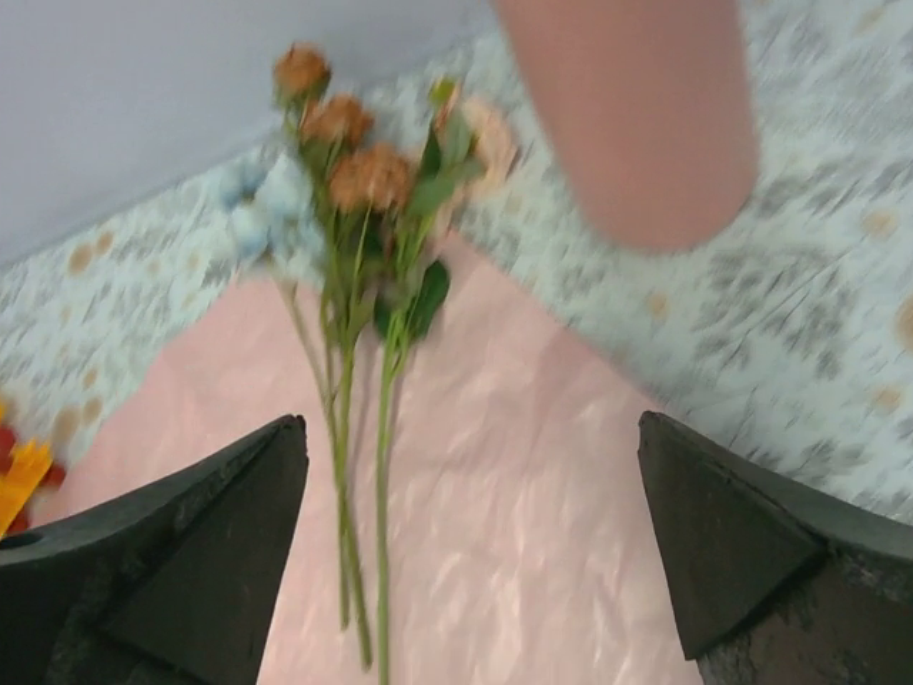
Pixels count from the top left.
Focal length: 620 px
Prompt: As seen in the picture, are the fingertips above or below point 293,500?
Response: Above

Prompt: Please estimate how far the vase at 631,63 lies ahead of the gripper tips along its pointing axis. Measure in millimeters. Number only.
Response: 182

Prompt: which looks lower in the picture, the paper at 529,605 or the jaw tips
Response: The paper at 529,605

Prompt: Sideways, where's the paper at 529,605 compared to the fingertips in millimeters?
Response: 35 right

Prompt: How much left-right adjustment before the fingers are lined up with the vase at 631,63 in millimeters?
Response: 68 right

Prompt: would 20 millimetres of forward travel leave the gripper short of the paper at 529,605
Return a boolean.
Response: True

